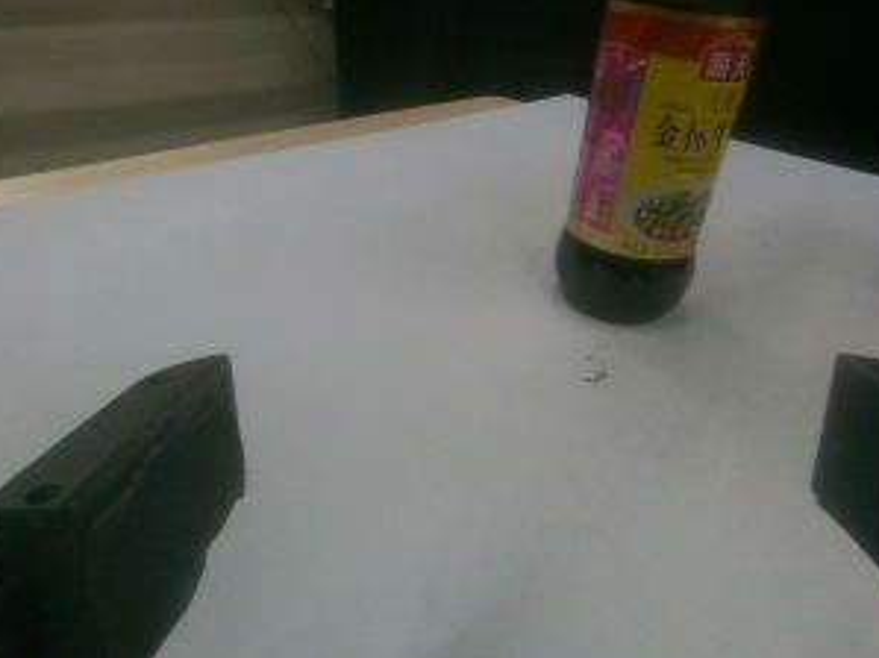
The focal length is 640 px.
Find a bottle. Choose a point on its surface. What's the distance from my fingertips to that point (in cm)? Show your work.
Where the fingertips would meet: pixel (516, 383), depth: about 11.4 cm
Bottle: pixel (651, 165), depth: about 26.2 cm
Ahead = object depth - fingertip depth = 26.2 - 11.4 = 14.8 cm
Right of the fingertips: about 6.8 cm
Down from the fingertips: about -8.0 cm
Distance = sqrt(ahead^2 + right^2 + down^2) = sqrt(14.8^2 + 6.8^2 + (-8.0)^2) = 18.1 cm
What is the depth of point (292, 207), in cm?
37.8
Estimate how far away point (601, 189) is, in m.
0.28
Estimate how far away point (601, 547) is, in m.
0.19
